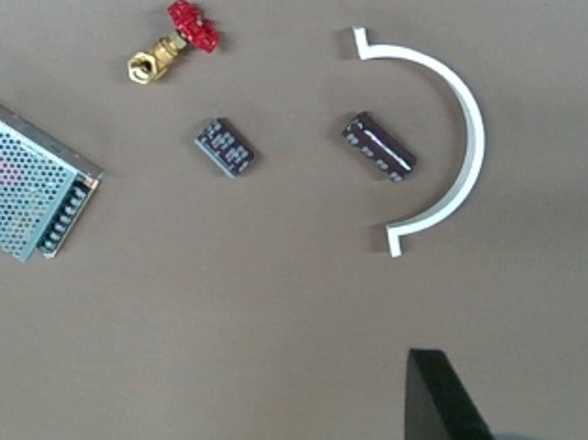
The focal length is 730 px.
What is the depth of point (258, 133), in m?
0.64
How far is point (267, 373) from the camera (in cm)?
66.8
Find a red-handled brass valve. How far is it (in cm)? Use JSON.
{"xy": [191, 28], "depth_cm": 58.3}
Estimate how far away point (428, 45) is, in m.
0.61
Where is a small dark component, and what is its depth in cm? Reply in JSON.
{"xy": [366, 135], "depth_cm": 60.4}
